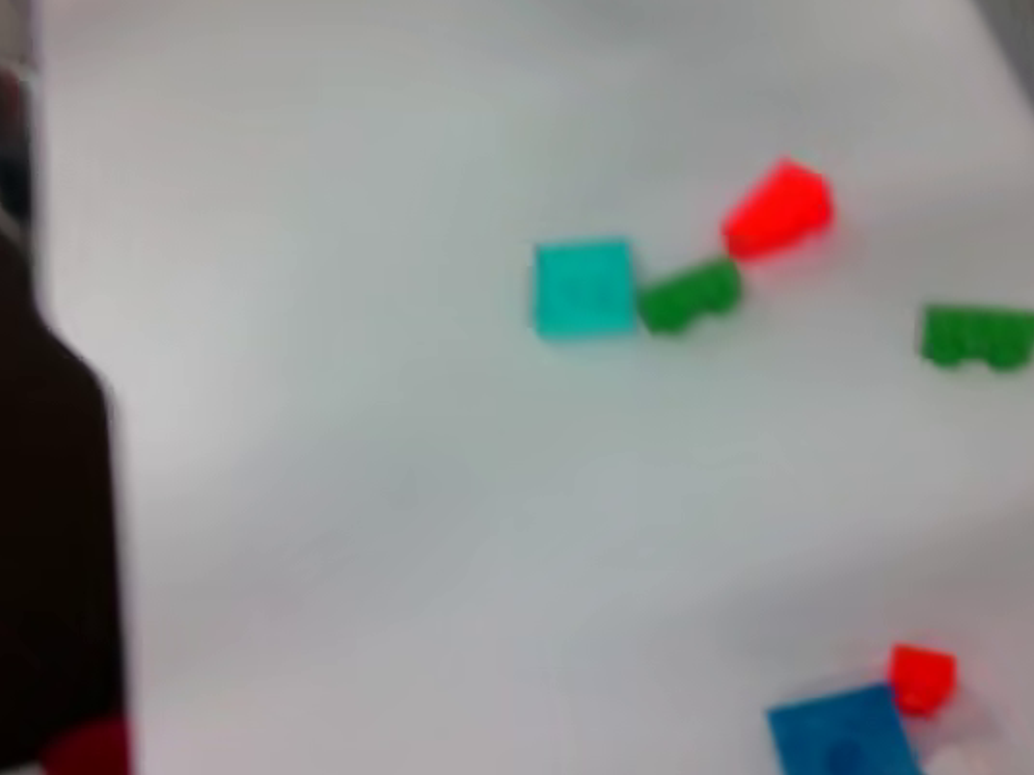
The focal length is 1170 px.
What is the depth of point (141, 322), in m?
0.410
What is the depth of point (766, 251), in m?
0.376
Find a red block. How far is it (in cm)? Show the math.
Location: (789, 209)
Endpoints: (741, 257), (821, 178)
Apparent size = √((821 - 741)² + (257 - 178)²) = 112 px
Physical size ≈ 3.5 cm
Depth = focal length · physical size / apparent size = 1170 · 3.5 / 112 = 36.6 cm
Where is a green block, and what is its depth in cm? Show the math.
Location: (703, 290)
Endpoints: (643, 320), (739, 276)
Apparent size = √((739 - 643)² + (320 - 276)²) = 106 px
Physical size ≈ 3.3 cm
Depth = focal length · physical size / apparent size = 1170 · 3.3 / 106 = 36.4 cm
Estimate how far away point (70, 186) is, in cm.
45.2
